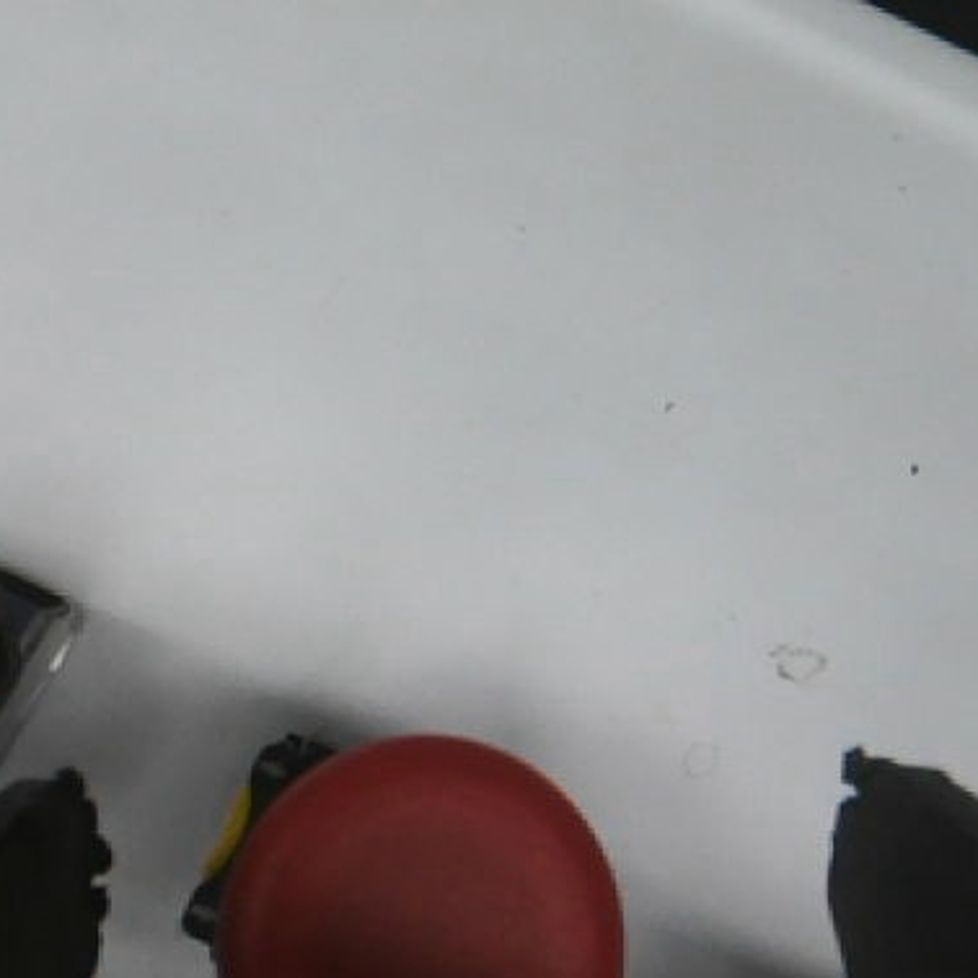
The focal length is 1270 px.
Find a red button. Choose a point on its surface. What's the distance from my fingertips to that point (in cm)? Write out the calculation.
Where the fingertips would meet: pixel (461, 931), depth ~ 11.6 cm
Red button: pixel (420, 937), depth ~ 11.9 cm
Ahead = object depth - fingertip depth = 11.9 - 11.6 = 0.3 cm
Right of the fingertips ~ -0.4 cm
Down from the fingertips ~ 0.1 cm
Total distance = sqrt(ahead**2 + right**2 + down**2) = sqrt(0.3**2 + (-0.4)**2 + 0.1**2) = 0.5 cm
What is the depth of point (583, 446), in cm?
21.1
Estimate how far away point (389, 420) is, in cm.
20.5
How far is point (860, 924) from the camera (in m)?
0.11
